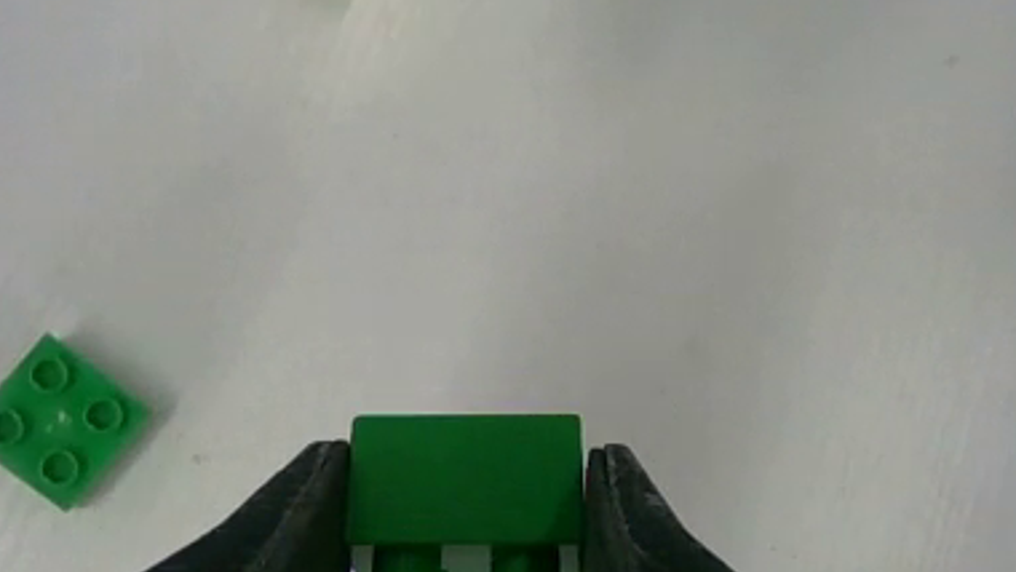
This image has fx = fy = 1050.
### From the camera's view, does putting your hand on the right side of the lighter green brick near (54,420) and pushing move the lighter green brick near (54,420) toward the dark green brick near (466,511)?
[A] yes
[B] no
[B]

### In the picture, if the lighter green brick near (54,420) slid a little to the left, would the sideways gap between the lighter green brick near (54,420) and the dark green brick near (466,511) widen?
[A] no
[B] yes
[B]

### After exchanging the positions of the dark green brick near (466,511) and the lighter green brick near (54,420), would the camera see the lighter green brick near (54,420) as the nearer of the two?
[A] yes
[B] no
[A]

